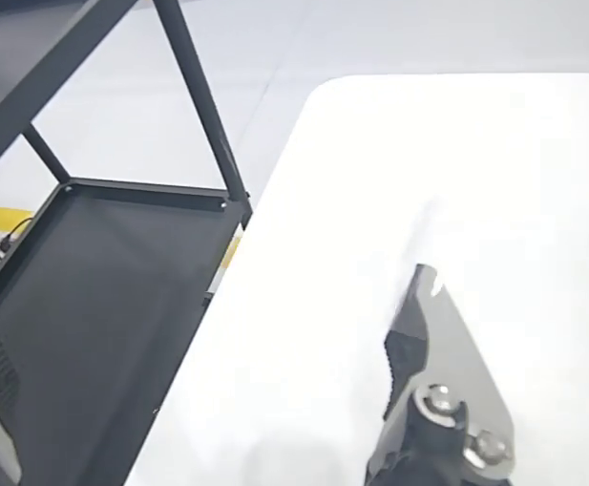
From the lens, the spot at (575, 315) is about 10 inches away.
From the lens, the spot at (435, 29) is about 63 inches away.
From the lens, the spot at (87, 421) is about 20 inches away.
